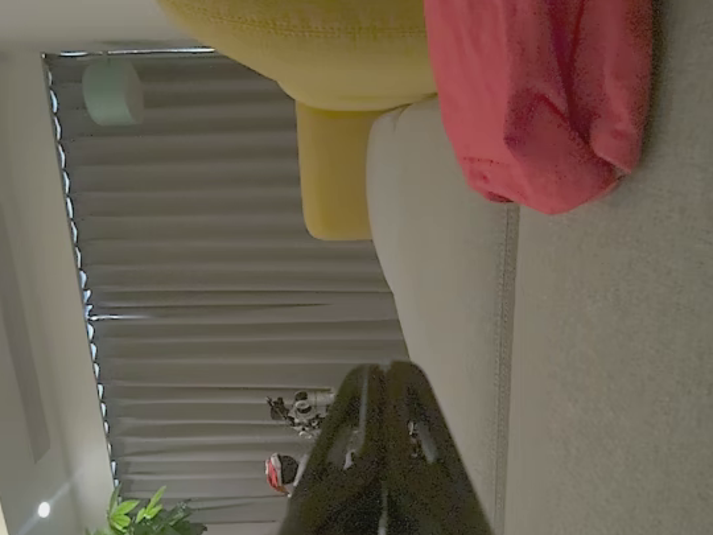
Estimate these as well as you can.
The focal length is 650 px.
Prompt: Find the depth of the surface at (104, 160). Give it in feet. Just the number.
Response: 12.6

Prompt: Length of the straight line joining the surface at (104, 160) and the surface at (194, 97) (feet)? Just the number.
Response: 2.1

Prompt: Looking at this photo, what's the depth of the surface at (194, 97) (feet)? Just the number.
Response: 12.5

